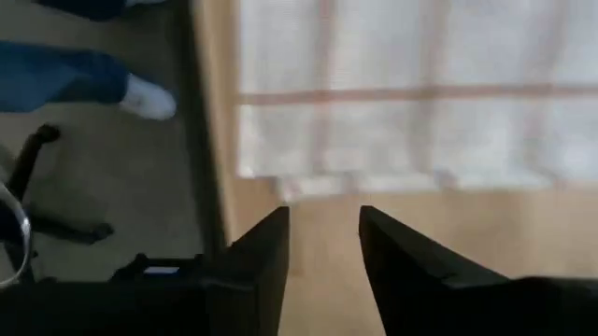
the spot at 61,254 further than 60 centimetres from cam Yep
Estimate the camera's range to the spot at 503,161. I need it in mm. 167 millimetres
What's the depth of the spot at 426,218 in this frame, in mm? 181 millimetres
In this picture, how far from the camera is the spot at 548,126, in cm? 15.9 centimetres
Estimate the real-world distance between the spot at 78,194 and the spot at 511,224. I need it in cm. 132.6 centimetres
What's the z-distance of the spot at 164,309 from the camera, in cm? 3.4 centimetres
